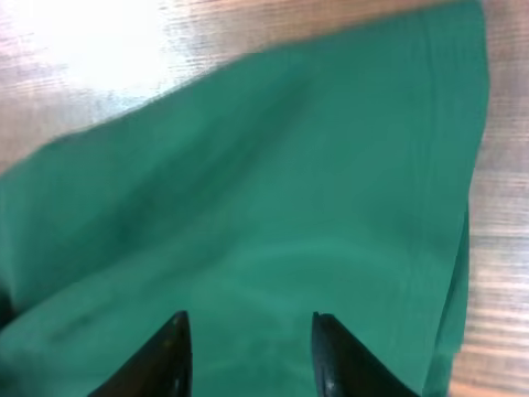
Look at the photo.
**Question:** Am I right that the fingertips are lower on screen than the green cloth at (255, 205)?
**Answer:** Yes.

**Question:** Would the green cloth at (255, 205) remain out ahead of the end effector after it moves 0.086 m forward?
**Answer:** Yes.

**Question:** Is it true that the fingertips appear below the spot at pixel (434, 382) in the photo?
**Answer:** No.

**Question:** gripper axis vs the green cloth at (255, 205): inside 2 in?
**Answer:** Yes.

